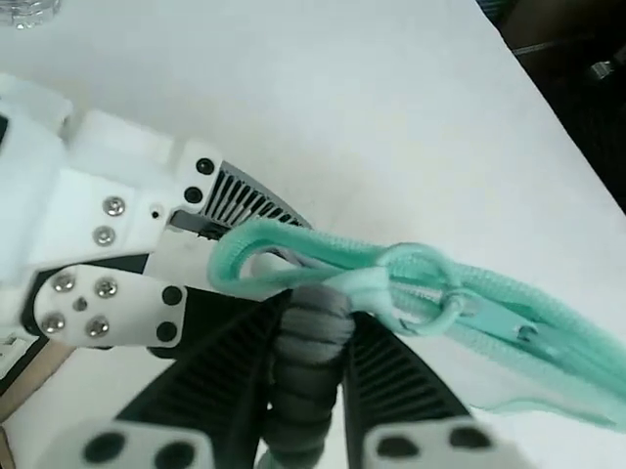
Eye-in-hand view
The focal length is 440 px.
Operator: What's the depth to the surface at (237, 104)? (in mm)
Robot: 366 mm
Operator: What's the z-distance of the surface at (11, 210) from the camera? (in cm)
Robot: 9.6 cm
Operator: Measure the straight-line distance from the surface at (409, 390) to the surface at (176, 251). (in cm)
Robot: 25.2 cm
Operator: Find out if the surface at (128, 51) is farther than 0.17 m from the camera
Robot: Yes
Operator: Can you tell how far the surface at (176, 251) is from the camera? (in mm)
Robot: 313 mm
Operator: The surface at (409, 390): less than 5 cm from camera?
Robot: No
